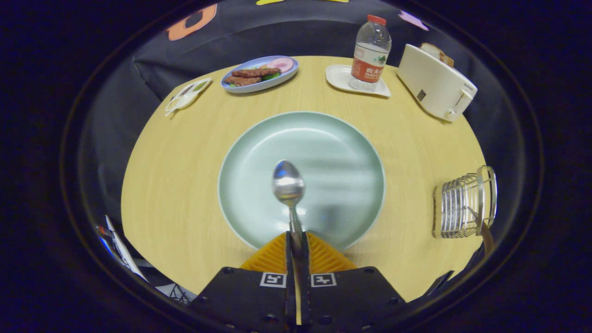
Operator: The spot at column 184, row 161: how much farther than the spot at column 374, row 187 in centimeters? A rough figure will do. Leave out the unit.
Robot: 5
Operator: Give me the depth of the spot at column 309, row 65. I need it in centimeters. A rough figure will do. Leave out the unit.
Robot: 32
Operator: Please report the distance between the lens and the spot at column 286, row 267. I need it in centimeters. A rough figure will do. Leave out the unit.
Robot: 8
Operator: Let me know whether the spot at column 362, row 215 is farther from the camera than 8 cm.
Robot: Yes
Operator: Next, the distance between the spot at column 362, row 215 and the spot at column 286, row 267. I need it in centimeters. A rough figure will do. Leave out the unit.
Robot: 11
